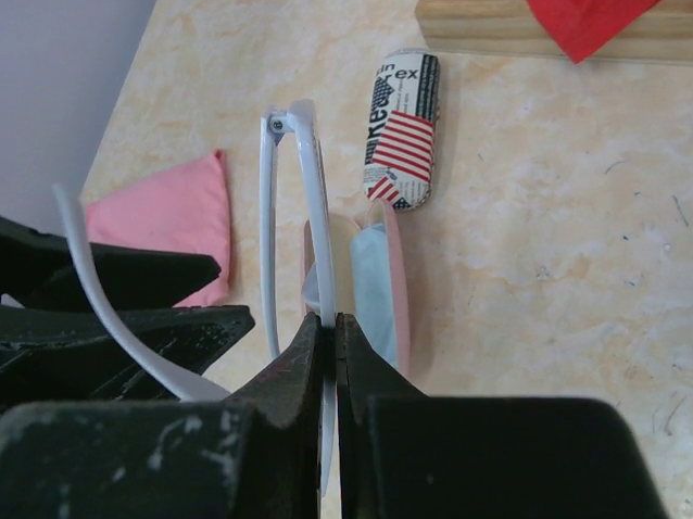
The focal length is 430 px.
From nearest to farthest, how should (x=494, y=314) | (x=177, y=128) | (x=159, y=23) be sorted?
(x=494, y=314) < (x=177, y=128) < (x=159, y=23)

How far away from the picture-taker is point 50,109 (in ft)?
2.087

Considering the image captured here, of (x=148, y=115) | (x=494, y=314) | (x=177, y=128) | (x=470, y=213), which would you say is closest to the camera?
(x=494, y=314)

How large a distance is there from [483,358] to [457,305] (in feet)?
0.155

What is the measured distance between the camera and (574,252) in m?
0.324

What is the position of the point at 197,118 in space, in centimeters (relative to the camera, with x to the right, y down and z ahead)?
(-19.9, -18.7, 56.5)

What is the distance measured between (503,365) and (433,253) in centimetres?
10.8

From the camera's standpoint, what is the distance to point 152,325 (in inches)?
6.29

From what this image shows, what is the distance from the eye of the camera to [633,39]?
0.319m

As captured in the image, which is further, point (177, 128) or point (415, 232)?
point (177, 128)

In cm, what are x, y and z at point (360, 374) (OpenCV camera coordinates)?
(0.3, 2.4, 9.0)

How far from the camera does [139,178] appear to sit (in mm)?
587

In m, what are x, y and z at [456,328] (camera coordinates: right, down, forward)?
(0.090, 0.057, 0.349)

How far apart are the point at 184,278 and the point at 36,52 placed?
2.022 ft

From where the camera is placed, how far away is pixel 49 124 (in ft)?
2.094

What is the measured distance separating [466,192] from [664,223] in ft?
0.479

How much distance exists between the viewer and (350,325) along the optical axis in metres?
0.128

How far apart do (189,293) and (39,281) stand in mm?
66

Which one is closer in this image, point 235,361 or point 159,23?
point 235,361

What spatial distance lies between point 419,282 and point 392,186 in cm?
8.7

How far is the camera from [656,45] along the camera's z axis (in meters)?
0.316

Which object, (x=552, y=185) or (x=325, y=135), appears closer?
(x=552, y=185)

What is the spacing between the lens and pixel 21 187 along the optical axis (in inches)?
24.50
